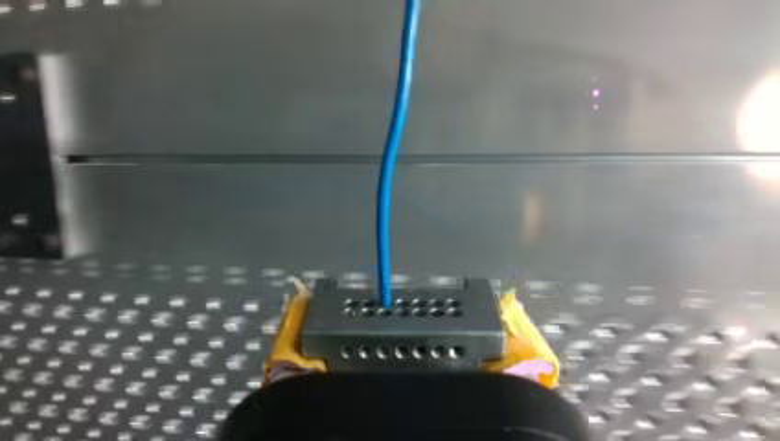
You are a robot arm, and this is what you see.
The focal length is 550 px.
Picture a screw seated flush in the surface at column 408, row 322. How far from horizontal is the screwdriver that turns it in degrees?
approx. 10 deg
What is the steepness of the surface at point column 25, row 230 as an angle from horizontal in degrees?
approx. 3 deg
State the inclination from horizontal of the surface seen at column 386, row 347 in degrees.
approx. 14 deg
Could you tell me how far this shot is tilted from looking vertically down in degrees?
approx. 18 deg
